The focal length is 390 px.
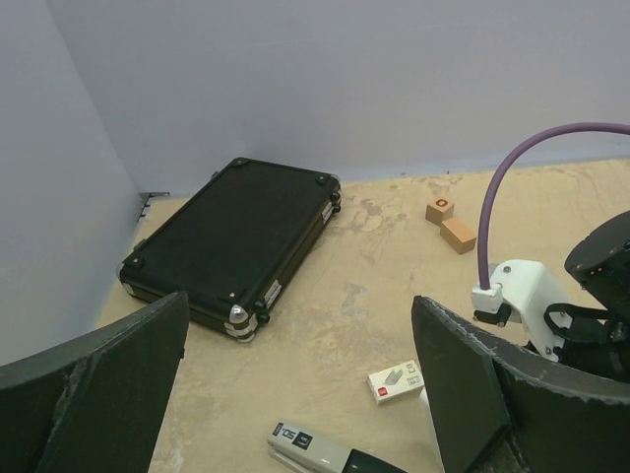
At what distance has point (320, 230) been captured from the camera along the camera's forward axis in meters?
0.584

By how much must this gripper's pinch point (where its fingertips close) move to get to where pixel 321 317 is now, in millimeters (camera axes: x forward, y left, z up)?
(341, -8, -75)

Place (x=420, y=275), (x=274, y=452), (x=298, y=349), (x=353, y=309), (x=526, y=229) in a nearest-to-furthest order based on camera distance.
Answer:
(x=274, y=452) → (x=298, y=349) → (x=353, y=309) → (x=420, y=275) → (x=526, y=229)

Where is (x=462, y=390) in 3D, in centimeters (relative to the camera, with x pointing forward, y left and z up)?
(9.9, -3.7, -3.9)

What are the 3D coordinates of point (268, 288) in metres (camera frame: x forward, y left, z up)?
(0.471, 0.065, -0.059)

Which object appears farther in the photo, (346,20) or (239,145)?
(239,145)

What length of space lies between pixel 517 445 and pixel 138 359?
9.4 centimetres

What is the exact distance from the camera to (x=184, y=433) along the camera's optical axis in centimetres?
39.8

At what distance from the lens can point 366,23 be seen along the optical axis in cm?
55.8

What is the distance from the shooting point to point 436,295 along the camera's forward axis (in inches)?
19.71

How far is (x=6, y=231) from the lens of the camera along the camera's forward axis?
1.434 feet

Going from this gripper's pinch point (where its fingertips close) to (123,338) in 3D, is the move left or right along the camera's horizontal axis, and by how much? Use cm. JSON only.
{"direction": "left", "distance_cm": 4.2}

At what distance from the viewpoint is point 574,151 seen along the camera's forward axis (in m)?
0.692

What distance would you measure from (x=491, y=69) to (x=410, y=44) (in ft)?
0.456

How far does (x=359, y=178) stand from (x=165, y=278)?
384 mm

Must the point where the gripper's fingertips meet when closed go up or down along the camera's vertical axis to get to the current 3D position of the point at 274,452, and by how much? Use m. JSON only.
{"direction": "down", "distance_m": 0.184}

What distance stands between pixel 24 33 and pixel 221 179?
0.309m

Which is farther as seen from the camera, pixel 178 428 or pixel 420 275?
pixel 420 275

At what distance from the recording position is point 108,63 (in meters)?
0.588

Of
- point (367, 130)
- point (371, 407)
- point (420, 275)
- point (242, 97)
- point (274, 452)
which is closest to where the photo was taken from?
point (274, 452)

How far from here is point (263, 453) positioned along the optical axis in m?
0.378

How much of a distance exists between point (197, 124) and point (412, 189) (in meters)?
0.389

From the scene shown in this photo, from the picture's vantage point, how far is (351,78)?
610mm

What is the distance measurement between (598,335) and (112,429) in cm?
31.6

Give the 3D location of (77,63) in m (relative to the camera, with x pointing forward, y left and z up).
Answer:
(0.585, 0.377, 0.272)

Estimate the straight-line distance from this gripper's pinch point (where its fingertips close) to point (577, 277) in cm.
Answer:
18.6

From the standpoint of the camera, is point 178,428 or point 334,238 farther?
point 334,238
